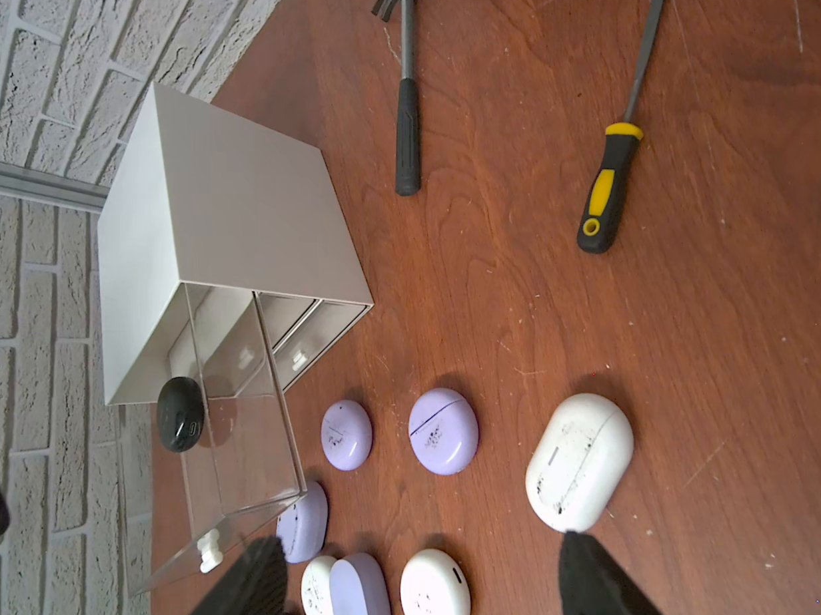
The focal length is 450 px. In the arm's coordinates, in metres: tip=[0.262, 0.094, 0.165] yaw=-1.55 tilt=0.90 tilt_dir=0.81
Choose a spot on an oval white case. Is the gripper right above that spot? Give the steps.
Oval white case: at (582, 456)
Where the gripper would land: (650, 457)
Gap right in the picture ≈ -0.023 m
Gap up in the picture ≈ 0.001 m
Picture right, in the arm's axes = (cos(yaw), sin(yaw)) = (cos(-1.55), sin(-1.55)) = (0.021, -1.000)
Picture up, in the arm's axes = (-sin(yaw), cos(yaw)) = (1.000, 0.021)
Move = gap right * picture right + gap up * picture up = -0.023 * (0.021, -1.000) + 0.001 * (1.000, 0.021) = (0.001, 0.023) m
Goal = tip + move = (0.262, 0.094) + (0.001, 0.023) = (0.263, 0.117) m
Length of the move = sqrt(0.001^2 + 0.023^2) = 0.023 m
Lined up (within 0.02 m)? 0.023 >= 0.02, so no
